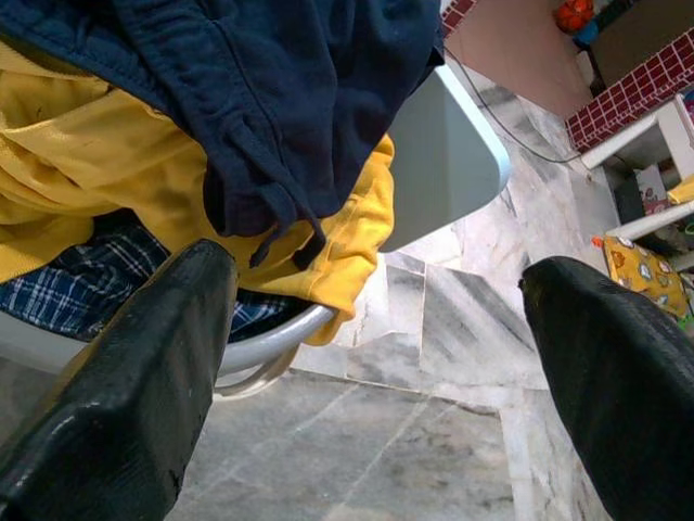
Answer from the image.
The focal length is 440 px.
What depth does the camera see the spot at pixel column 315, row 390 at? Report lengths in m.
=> 0.900 meters, roughly.
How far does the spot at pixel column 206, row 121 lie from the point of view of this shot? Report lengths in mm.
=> That's 207 millimeters.
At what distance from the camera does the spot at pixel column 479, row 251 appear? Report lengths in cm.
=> It's roughly 130.6 centimeters from the lens.
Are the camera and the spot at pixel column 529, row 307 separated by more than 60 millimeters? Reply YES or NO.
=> YES.
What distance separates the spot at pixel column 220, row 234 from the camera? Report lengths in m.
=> It's roughly 0.259 meters from the lens.
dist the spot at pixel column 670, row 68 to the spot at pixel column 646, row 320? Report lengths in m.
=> Estimated: 1.983 meters.
